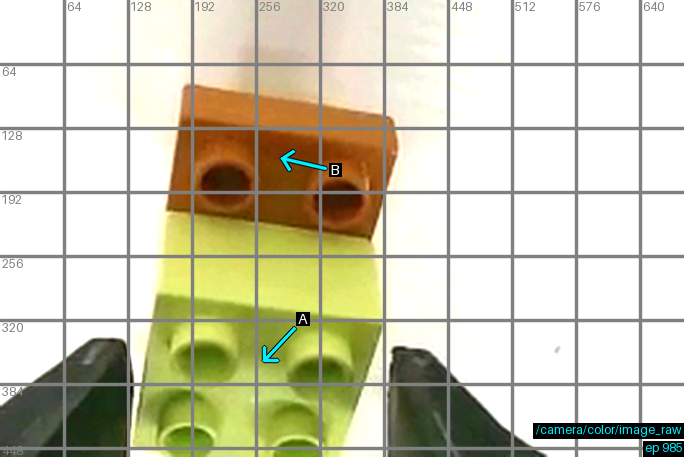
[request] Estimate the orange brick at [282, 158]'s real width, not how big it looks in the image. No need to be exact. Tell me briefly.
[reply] Somewhere near 17 mm.
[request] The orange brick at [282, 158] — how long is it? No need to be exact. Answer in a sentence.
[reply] It's 31 mm long.
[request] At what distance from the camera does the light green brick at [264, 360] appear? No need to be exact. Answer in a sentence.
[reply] The light green brick at [264, 360] sits about 140 mm away.
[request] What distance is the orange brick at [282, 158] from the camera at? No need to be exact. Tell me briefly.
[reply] 143 mm, roughly.
